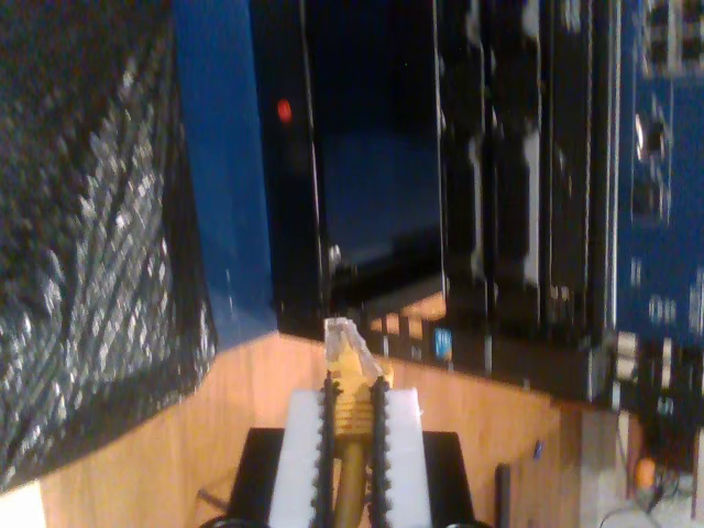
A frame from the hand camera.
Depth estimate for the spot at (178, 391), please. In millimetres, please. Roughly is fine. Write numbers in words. Three hundred thirty-seven millimetres
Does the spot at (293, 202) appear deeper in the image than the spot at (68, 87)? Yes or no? Yes
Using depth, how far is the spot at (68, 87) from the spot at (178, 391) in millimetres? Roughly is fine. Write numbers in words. One hundred fifty-one millimetres
